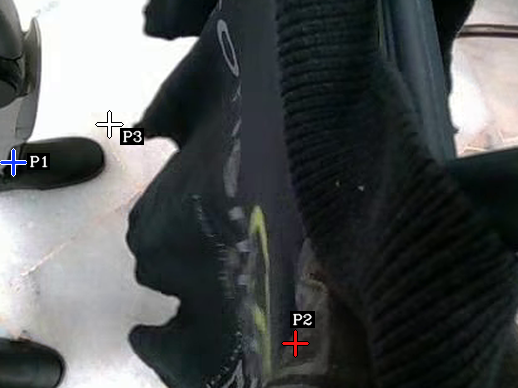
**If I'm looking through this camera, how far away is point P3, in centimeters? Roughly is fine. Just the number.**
74

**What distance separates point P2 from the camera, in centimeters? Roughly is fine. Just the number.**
7

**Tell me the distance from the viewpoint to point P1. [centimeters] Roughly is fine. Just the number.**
62

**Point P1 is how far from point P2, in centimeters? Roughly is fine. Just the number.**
62

